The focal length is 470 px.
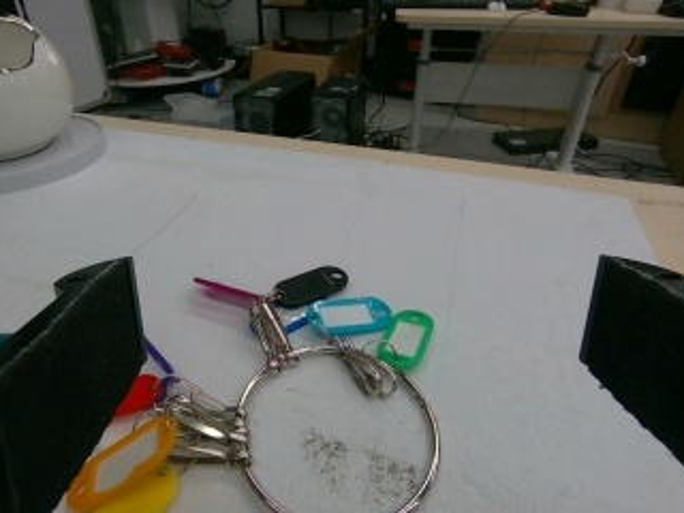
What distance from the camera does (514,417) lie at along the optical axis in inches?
8.10

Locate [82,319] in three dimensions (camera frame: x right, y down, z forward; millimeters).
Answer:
(-41, 10, 71)

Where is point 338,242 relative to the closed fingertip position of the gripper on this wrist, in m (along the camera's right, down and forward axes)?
(-0.004, -0.016, 0.201)

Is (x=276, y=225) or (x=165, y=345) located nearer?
(x=165, y=345)

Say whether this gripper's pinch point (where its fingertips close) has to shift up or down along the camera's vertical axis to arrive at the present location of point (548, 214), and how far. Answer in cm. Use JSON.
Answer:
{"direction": "up", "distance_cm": 3.7}

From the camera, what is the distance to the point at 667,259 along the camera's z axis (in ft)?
1.122

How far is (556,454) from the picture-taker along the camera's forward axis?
0.192 m

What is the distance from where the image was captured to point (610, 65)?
7.013 feet

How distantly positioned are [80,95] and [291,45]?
1183 millimetres

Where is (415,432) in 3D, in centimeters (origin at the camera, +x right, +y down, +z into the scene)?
(3.1, 7.4, 19.7)

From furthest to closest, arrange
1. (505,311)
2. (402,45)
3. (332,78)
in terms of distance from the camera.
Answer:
1. (402,45)
2. (332,78)
3. (505,311)

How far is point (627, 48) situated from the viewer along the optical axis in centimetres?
207.4

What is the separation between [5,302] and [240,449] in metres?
0.176

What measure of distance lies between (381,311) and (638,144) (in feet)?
8.201

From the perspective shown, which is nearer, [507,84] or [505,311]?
[505,311]

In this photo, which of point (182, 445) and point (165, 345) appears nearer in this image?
point (182, 445)

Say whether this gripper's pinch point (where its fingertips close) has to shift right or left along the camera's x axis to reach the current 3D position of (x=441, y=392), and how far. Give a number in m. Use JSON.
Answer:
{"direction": "right", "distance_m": 0.043}

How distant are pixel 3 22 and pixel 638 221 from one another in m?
0.533

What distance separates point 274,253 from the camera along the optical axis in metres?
0.301

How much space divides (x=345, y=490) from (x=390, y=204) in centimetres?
22.8

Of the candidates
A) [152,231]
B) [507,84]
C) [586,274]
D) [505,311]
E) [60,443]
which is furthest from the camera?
[507,84]

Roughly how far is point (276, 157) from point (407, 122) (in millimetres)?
2047

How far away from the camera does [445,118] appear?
8.092 feet

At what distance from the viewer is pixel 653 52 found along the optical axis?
7.013 ft

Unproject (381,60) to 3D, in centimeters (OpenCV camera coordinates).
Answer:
(22.1, -111.2, 265.2)

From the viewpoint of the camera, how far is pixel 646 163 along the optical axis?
209.9 cm

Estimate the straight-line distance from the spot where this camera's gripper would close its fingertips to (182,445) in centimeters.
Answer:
11.2
